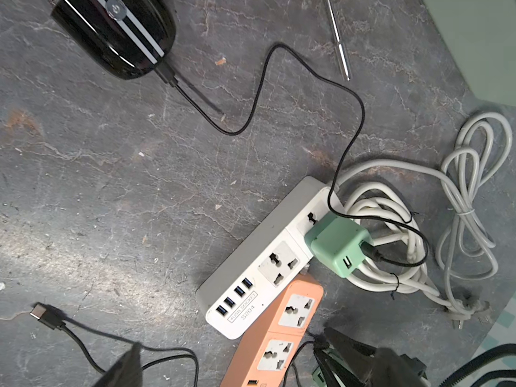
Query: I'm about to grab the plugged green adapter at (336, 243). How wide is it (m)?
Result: 0.052
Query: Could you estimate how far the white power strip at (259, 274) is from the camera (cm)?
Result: 27.9
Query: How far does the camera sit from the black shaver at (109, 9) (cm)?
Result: 17.3
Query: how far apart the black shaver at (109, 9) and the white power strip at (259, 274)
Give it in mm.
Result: 212
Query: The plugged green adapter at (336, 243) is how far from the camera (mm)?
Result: 261
